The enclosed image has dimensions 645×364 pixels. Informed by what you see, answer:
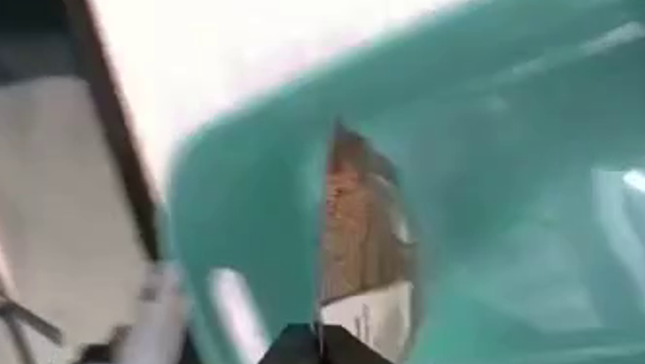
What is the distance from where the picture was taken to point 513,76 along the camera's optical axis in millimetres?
231

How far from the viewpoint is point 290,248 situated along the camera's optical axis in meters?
0.260

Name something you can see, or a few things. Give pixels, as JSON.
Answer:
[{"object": "flat brownish packet", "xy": [366, 261]}]

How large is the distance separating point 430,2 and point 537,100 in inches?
2.04

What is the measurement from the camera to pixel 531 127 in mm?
232

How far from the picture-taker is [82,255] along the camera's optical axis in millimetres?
1624

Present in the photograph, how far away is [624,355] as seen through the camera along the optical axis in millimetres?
233

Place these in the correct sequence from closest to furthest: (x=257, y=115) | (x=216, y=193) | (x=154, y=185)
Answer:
(x=257, y=115) < (x=216, y=193) < (x=154, y=185)

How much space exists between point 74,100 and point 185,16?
132.8 cm

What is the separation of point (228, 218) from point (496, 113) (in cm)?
10.3

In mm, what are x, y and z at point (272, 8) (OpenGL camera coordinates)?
(-21, 71, -268)

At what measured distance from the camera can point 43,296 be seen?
174.5 cm

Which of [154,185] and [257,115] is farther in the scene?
[154,185]

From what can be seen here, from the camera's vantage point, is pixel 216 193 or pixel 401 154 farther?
pixel 401 154

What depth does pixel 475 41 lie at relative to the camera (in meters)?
0.195

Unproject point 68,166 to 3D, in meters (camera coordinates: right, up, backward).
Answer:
(-0.648, 0.041, -1.563)

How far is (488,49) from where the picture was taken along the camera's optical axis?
8.71 inches

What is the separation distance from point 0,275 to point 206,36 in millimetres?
1824
